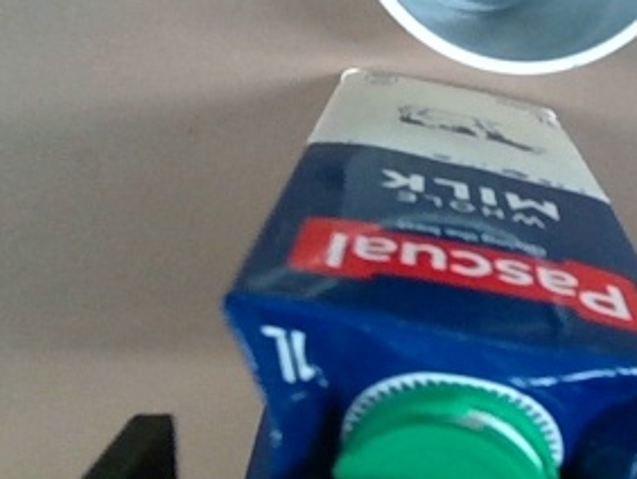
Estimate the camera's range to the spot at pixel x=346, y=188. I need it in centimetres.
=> around 16.4 centimetres
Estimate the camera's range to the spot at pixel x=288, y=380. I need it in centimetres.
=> around 12.0 centimetres
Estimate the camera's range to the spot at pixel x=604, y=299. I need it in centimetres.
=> around 13.5 centimetres
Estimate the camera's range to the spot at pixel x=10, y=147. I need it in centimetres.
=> around 31.5 centimetres
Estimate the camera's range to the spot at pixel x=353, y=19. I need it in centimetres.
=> around 29.0 centimetres
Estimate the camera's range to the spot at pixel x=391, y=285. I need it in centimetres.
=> around 12.6 centimetres
